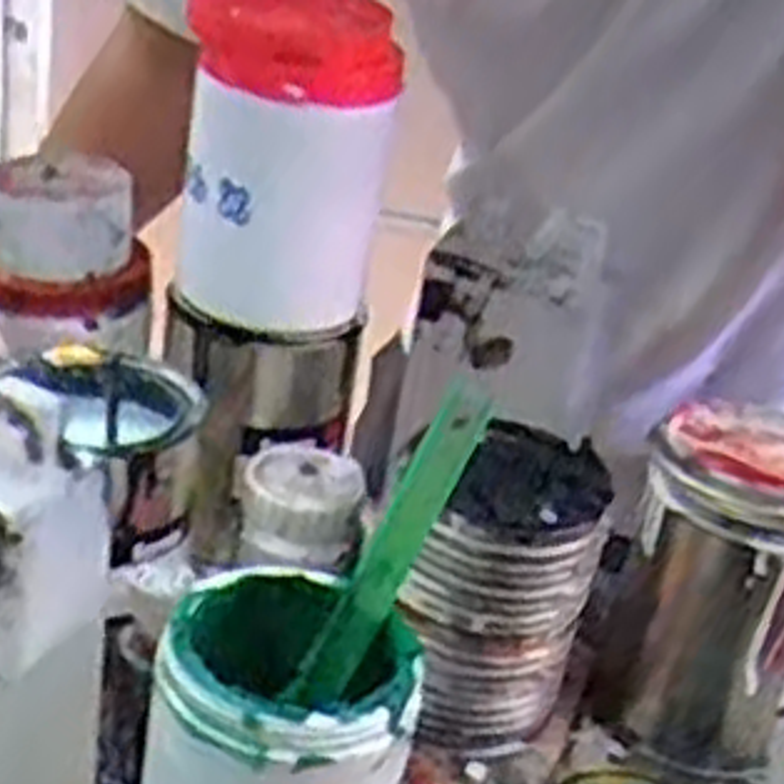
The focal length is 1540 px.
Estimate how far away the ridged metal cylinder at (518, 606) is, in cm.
74.8
